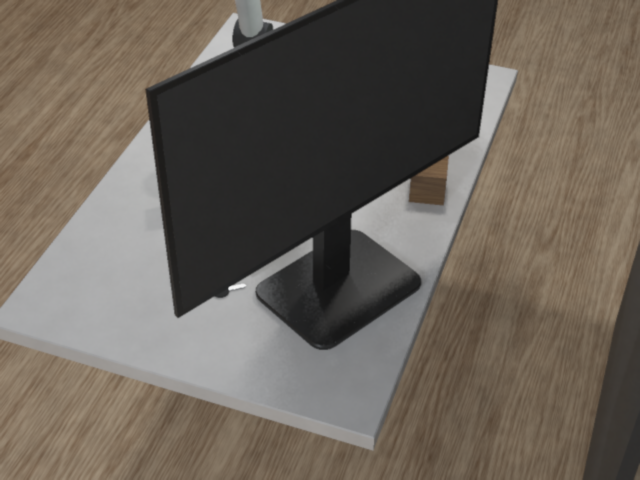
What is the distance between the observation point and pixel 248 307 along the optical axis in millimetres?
1602

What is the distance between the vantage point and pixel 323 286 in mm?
1609

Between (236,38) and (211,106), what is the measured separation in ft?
2.234

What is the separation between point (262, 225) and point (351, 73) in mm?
231

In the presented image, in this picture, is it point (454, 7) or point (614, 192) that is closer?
point (454, 7)

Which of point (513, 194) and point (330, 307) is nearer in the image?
point (330, 307)

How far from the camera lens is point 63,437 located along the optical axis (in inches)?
85.69

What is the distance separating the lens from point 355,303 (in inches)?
62.84

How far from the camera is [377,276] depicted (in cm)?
163.8

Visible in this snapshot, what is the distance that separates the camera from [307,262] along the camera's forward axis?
1.659m

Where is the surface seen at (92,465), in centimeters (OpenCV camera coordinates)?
(-45.8, 45.4, 212.8)

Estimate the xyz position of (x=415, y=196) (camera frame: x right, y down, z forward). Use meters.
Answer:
(0.160, -0.073, 1.769)

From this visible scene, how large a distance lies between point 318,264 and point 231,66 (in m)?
0.461

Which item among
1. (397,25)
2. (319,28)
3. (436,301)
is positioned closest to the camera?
(319,28)

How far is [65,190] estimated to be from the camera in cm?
273.9

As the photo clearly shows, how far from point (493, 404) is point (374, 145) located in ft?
3.112

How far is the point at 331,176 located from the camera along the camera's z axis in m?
1.452

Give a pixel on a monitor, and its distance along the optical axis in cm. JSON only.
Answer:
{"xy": [313, 153], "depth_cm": 139.6}
